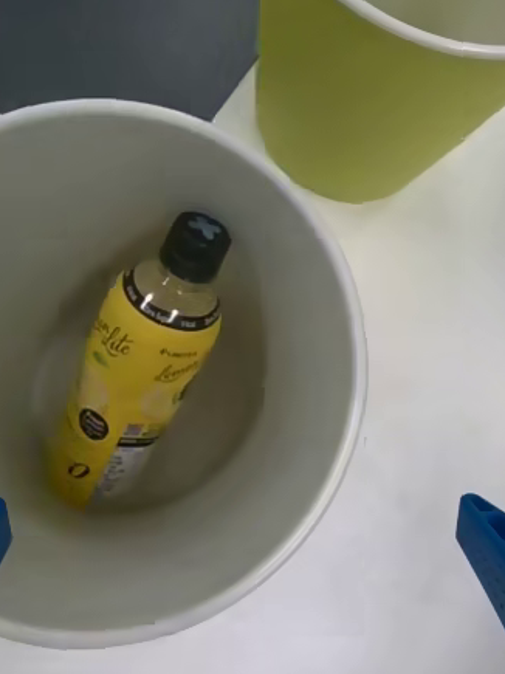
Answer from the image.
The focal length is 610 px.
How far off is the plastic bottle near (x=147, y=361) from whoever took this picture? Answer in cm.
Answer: 32 centimeters.
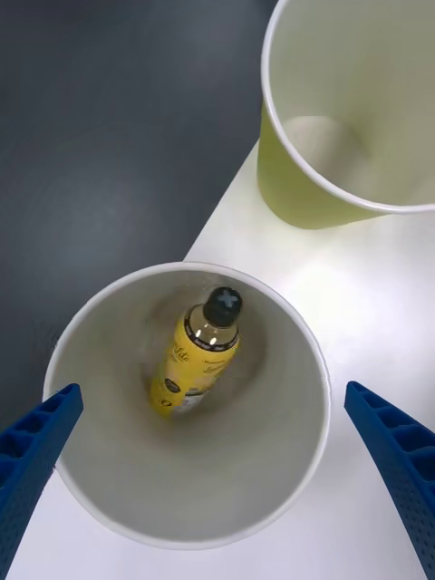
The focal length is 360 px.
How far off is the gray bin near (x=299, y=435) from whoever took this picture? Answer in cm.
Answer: 29 centimeters.
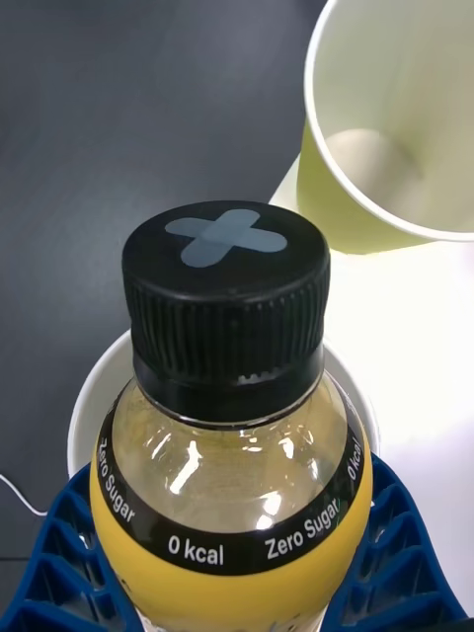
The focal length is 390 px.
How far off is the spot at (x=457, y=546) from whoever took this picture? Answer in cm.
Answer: 48 centimeters.
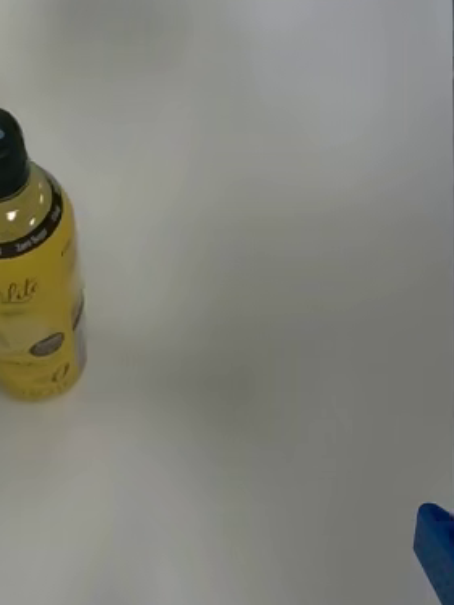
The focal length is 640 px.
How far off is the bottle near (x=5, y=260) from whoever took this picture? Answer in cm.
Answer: 26 centimeters.
